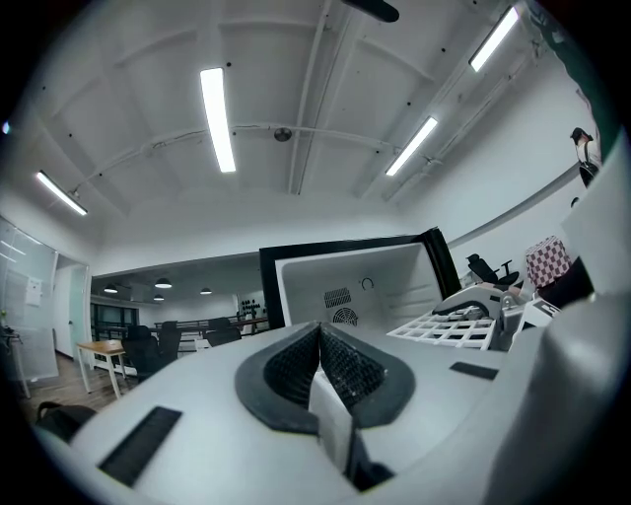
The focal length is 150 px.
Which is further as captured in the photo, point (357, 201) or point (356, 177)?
point (357, 201)

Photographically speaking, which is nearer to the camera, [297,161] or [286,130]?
[286,130]

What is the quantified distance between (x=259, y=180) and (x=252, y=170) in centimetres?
27.1

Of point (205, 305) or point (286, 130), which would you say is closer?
point (286, 130)

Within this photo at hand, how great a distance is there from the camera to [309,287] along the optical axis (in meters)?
0.417

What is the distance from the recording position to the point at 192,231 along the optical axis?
7.483 ft

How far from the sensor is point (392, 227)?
3519mm

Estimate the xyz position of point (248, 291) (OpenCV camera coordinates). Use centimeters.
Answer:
(-168.6, 99.9, 344.4)

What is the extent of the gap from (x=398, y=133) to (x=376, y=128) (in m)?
0.435

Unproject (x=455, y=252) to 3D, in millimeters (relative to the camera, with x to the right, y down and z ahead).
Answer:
(2964, 13, 2514)

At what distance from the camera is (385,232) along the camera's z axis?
3.416m

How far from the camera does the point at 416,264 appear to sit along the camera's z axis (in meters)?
0.357

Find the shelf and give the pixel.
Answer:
(450, 329)

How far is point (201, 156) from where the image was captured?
5.983 ft

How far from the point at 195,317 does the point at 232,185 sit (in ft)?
10.592

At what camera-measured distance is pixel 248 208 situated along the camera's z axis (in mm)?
2690

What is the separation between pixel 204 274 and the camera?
324.3 cm

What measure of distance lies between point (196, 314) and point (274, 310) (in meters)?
4.261
